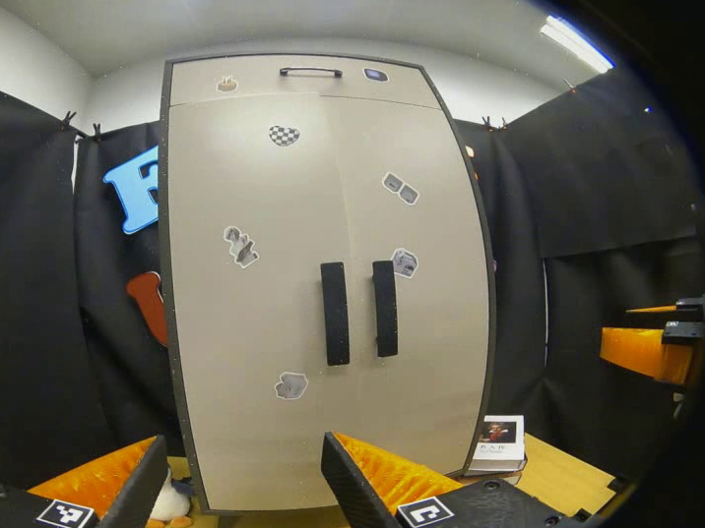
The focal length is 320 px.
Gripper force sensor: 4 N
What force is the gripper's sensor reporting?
4 N
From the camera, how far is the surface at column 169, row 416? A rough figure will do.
Maybe 889 millimetres.
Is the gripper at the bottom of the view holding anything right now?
No, it's holding nothing.
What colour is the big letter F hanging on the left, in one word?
Blue
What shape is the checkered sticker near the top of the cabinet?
The checkered sticker is shaped like a heart.
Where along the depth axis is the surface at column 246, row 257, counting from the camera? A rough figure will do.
Its depth is about 387 millimetres.
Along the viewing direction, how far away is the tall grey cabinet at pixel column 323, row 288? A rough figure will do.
Somewhere near 399 millimetres.
